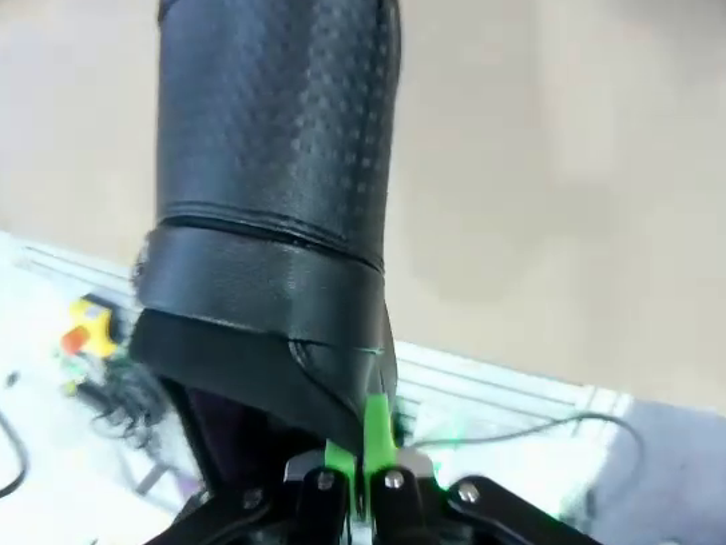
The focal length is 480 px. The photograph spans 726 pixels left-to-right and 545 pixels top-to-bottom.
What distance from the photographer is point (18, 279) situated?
77.6cm

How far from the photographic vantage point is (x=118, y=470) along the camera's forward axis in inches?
41.20

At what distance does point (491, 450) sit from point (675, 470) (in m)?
1.28

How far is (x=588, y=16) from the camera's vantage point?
229mm

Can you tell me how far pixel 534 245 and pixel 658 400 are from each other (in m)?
0.17

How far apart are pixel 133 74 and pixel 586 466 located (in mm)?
645

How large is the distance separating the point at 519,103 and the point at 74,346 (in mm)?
718

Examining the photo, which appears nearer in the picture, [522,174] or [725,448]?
[522,174]

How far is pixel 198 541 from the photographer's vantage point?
8.2 centimetres

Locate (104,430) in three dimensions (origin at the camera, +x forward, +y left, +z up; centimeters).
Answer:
(91.3, 55.9, -34.1)

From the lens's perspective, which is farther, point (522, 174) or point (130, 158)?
point (130, 158)

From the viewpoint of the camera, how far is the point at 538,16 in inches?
9.47

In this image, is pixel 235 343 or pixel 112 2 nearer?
pixel 235 343

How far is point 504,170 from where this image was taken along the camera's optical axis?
292mm

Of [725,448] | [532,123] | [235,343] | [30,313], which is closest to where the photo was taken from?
[235,343]

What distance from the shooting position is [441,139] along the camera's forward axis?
0.30 meters

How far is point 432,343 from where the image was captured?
1.226 feet

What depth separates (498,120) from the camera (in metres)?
0.28

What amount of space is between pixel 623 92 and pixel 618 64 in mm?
17

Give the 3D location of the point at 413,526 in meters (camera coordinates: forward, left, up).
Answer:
(0.085, -0.010, -0.049)

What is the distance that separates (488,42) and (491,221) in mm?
115

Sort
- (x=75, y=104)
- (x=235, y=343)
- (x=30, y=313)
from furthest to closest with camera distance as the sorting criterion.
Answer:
(x=30, y=313), (x=75, y=104), (x=235, y=343)

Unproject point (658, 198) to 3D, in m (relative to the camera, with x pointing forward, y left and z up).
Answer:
(0.262, -0.184, 0.047)
